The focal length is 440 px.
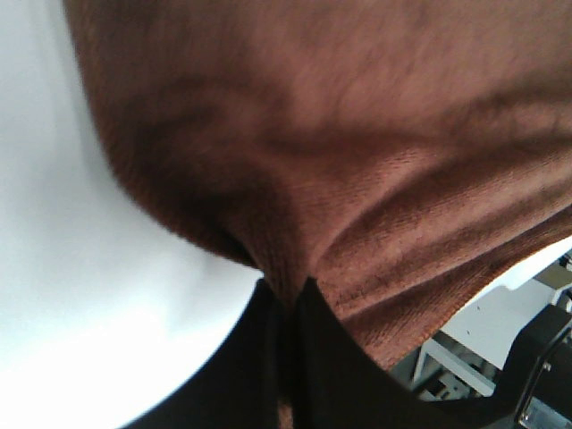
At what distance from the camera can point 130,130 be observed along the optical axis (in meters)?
0.11

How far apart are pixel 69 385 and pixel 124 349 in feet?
0.06

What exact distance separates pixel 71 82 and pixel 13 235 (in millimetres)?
41

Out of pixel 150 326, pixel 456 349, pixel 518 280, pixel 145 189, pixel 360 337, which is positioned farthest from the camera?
pixel 456 349

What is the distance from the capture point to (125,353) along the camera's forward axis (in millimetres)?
147

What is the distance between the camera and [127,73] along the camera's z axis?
10.6 centimetres

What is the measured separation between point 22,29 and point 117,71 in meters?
0.02

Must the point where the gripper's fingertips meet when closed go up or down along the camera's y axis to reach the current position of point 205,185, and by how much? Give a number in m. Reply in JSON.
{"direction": "up", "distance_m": 0.034}

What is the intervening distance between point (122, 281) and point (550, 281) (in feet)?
5.06

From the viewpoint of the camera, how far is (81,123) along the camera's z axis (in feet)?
0.36

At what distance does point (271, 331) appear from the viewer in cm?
8.9

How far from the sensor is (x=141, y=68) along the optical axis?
4.23 inches

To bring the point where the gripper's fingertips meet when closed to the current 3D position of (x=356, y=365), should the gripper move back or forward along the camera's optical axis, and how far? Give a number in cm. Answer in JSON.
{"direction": "back", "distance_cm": 4.4}

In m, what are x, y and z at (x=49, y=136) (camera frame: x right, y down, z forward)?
(-0.056, -0.014, 0.105)

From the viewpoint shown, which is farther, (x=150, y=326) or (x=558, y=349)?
(x=558, y=349)

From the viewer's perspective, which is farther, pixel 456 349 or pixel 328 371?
pixel 456 349

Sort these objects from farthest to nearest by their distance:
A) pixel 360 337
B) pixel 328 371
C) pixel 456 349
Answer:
pixel 456 349 > pixel 360 337 > pixel 328 371

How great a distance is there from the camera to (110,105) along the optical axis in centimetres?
10.7

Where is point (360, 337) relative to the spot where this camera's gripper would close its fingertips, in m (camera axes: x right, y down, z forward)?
(0.032, 0.029, 0.067)

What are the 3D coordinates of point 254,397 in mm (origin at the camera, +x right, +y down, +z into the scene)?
(-5, 30, 67)

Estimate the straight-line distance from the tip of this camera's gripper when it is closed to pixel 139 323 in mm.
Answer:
55

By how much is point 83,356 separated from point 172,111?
82mm

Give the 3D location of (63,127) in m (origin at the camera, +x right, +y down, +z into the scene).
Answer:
(-0.053, -0.016, 0.107)

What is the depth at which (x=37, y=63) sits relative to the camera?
97 millimetres

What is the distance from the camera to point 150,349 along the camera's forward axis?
6.06 inches

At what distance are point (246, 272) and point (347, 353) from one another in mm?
91
